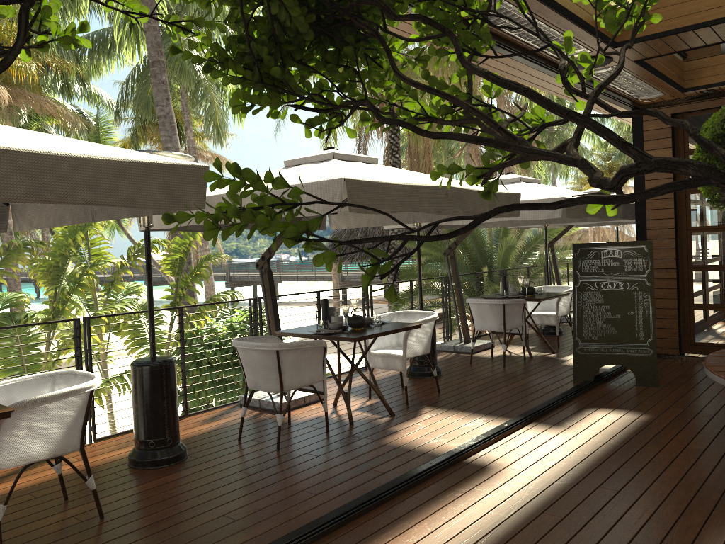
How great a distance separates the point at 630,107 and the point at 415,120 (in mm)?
7100

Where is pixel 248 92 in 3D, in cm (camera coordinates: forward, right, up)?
(102, -18, 27)

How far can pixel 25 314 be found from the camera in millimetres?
9819

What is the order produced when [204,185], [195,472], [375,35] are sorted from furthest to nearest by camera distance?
[195,472], [204,185], [375,35]

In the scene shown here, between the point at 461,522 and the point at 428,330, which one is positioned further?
the point at 428,330

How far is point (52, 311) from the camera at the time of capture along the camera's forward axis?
918cm

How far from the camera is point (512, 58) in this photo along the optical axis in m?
5.13

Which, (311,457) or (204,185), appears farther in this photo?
(311,457)

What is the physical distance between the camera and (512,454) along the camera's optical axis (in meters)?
4.25

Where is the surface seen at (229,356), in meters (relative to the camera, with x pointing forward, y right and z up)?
(11.37, -2.42, -1.75)

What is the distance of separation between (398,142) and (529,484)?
12246 millimetres

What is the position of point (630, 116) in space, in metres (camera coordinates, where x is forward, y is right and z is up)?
(0.83, 0.36, 0.19)

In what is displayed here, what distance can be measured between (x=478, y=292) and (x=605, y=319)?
3.38 metres

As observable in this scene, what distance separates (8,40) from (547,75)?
639 inches

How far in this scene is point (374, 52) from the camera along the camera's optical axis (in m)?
1.10

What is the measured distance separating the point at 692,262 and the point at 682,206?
66 cm

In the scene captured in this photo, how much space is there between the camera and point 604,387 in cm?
605

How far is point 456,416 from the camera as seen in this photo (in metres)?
5.26

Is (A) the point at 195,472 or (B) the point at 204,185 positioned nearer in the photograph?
(B) the point at 204,185

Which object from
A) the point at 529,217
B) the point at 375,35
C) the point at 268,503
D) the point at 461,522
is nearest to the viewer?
the point at 375,35

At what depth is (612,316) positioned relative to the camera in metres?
6.26

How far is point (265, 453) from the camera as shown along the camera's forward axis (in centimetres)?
449

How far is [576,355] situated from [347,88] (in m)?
5.82
